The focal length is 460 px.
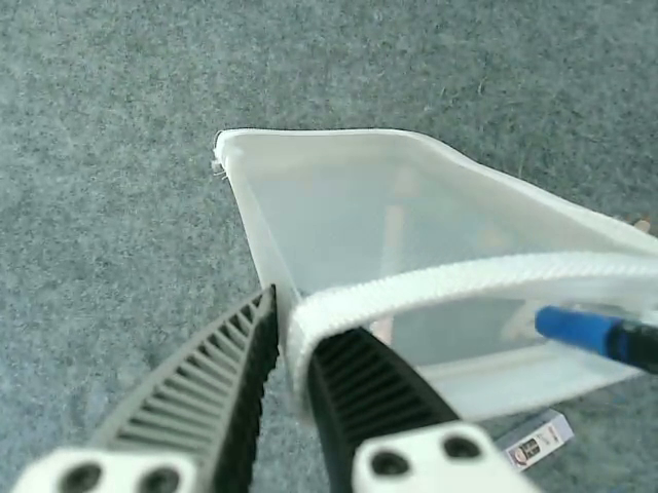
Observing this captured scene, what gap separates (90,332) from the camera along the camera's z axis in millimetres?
274

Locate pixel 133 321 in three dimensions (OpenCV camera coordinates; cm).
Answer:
(-11.5, 4.4, 27.5)

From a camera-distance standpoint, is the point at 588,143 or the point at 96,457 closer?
the point at 96,457

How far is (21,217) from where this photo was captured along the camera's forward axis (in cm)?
27.6

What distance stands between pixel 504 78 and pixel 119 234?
0.260m

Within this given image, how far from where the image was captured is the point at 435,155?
0.278 m

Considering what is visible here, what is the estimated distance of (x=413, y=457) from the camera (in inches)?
2.87

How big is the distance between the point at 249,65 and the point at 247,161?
2.54 inches

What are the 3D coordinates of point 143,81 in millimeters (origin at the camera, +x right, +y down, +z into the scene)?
(-113, -102, 286)

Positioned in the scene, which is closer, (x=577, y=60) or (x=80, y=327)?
(x=80, y=327)

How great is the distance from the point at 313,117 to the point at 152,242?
0.409 feet

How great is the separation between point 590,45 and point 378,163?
168 millimetres

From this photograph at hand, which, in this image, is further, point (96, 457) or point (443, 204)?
point (443, 204)

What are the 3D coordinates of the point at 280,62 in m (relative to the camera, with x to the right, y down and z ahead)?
(-0.030, -0.117, 0.293)

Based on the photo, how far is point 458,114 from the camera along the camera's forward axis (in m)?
0.298

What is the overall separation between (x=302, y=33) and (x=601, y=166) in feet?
0.690

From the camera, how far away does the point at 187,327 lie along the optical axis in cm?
27.6

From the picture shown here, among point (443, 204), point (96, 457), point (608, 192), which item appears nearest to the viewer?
point (96, 457)

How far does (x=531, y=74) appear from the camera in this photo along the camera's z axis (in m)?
0.304

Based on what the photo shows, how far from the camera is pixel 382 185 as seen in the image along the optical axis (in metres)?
0.278

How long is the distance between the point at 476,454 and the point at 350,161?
22.1 cm

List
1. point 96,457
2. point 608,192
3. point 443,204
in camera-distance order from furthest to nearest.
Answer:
point 608,192 > point 443,204 > point 96,457

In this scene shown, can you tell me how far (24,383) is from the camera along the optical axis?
0.269 metres
